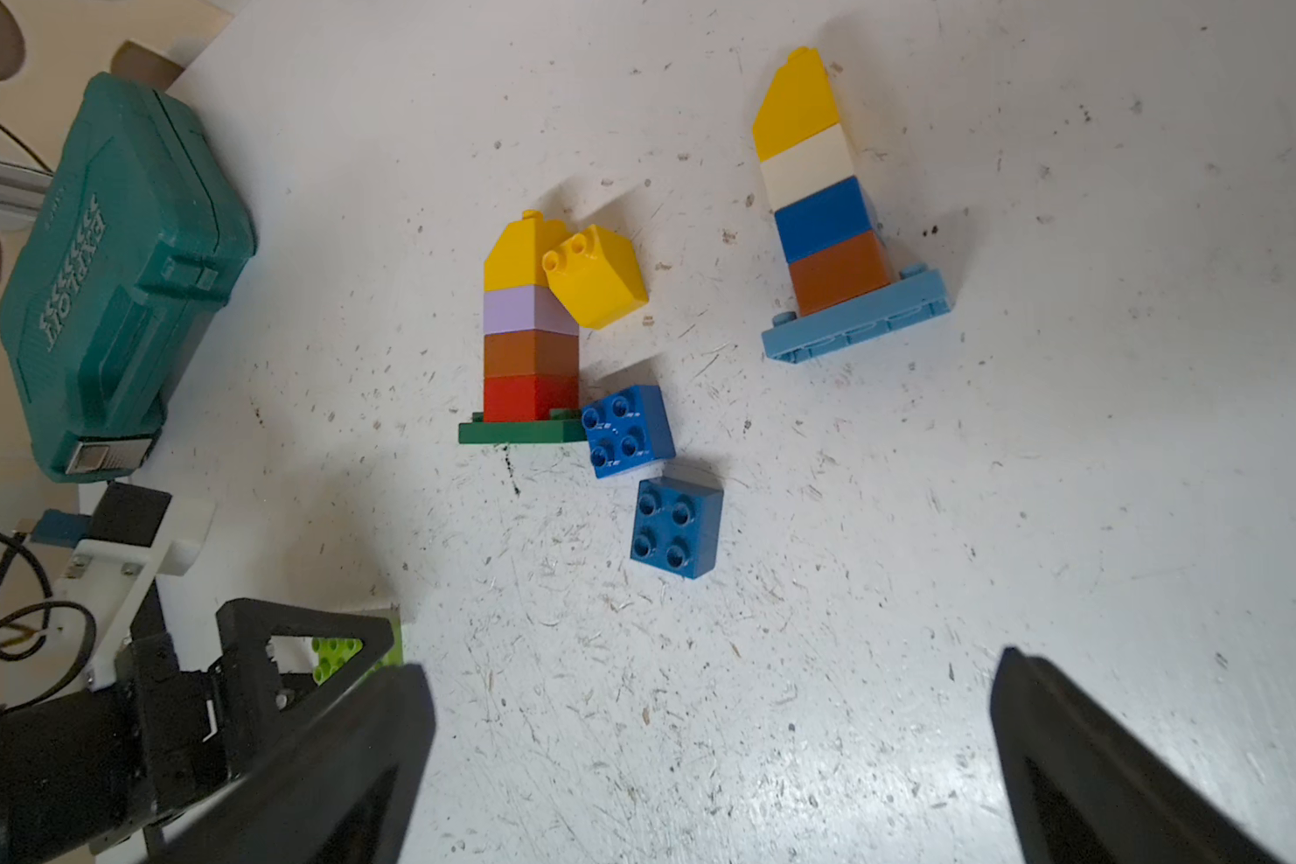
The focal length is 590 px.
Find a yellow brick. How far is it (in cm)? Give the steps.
Location: (595, 282)
Opposite edges: (558, 297), (635, 255)
Apparent size = √((635 - 558)² + (297 - 255)²) = 88 px
Actual size ≈ 3.9 cm
Depth = focal length · actual size / apparent size = 590 · 3.9 / 88 = 26.1 cm
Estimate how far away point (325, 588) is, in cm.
36.5
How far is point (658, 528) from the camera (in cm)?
24.6
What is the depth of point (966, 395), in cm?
21.5
